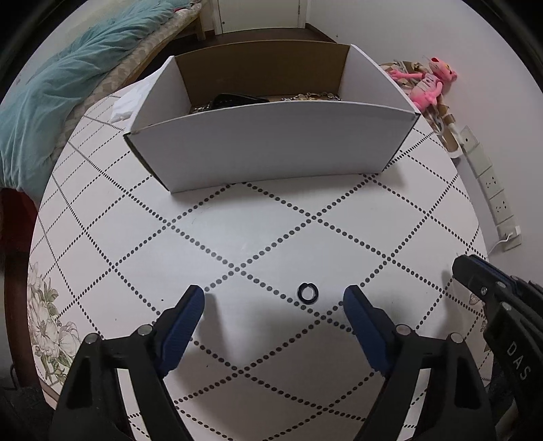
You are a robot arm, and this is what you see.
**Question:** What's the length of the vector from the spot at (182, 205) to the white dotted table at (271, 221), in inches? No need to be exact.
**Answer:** 3 inches

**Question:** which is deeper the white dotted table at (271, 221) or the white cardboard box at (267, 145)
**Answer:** the white dotted table

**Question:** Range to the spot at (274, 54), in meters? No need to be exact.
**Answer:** 0.14 meters

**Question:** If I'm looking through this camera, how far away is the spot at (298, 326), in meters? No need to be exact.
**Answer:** 0.12 meters

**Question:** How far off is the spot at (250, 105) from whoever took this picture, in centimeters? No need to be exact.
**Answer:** 9 centimeters

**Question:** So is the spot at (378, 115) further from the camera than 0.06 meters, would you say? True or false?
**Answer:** true

